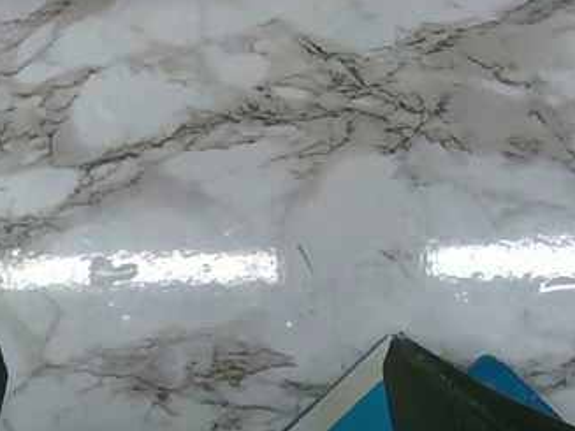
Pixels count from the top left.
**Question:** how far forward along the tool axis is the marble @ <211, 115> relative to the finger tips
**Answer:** 19.6 cm along the approach axis.

